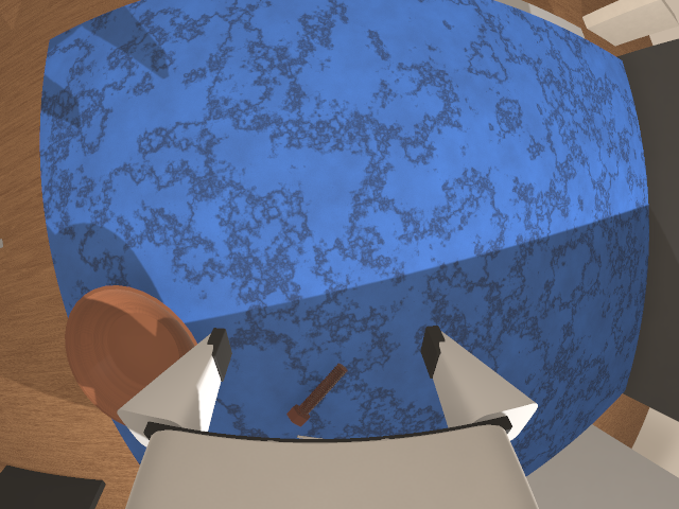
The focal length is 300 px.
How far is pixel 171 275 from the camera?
0.745ft

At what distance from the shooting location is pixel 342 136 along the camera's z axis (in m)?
0.25

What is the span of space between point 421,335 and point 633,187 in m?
0.54

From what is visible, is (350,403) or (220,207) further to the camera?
(350,403)

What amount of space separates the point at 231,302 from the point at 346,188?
137 mm

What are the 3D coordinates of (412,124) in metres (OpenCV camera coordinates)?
(0.068, -0.121, 0.259)

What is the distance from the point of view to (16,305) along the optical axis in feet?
2.26

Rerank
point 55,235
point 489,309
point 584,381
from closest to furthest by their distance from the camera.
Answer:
point 55,235
point 489,309
point 584,381

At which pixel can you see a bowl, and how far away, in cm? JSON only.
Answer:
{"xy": [122, 344], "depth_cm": 21.8}

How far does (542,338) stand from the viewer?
340 millimetres

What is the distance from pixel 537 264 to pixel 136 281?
1.413 ft

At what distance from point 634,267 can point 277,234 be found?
67.2 centimetres

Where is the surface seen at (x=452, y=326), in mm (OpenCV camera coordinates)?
(119, 75, 297)

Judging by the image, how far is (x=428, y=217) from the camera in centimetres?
27.4

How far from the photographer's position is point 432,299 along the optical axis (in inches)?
11.27

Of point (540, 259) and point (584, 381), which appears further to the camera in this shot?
point (584, 381)

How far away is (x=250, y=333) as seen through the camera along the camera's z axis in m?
0.25

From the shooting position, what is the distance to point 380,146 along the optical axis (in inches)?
10.05

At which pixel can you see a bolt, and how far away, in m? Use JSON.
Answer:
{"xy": [315, 396], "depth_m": 0.256}
